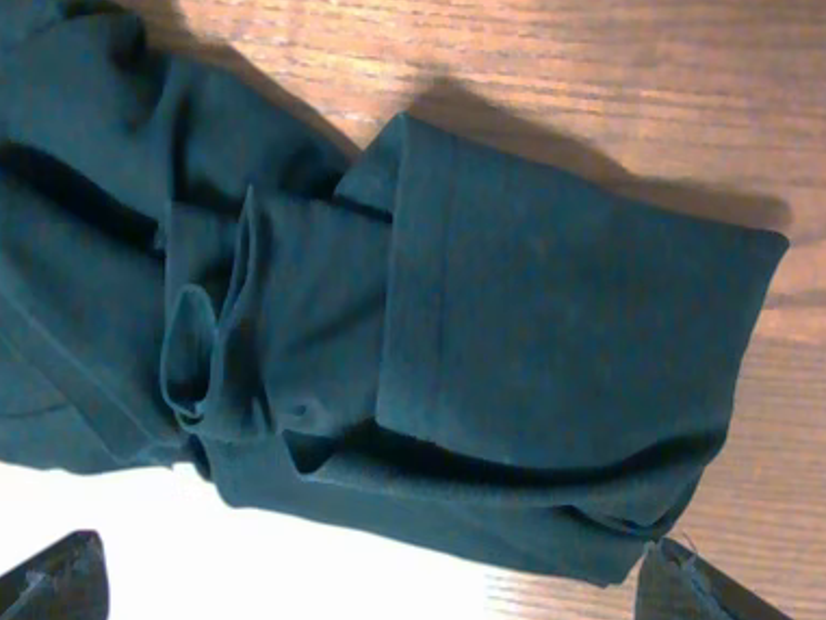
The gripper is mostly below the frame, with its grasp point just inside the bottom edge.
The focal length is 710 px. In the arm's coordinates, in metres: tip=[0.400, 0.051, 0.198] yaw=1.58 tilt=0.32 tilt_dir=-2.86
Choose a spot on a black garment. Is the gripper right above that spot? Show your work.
Black garment: pixel (415, 332)
Where the gripper would land: (414, 376)
Gap right in the image: about 0.000 m
Gap up in the image: about 0.015 m
Image right, in the arm's axes = (cos(yaw), sin(yaw)) = (cos(1.58), sin(1.58)) = (-0.009, 1.000)
Image up, in the arm's axes = (-sin(yaw), cos(yaw)) = (-1.000, -0.009)
Move = gap right * image right + gap up * image up = 0.000 * (-0.009, 1.000) + 0.015 * (-1.000, -0.009) = (-0.015, 0.000) m
New position = tip + move = (0.400, 0.051) + (-0.015, 0.000) = (0.385, 0.051) m
Length of the move = sqrt((-0.015)^2 + 0.000^2) = 0.015 m
Lined up (within 0.02 m)? 0.015 < 0.02, so yes
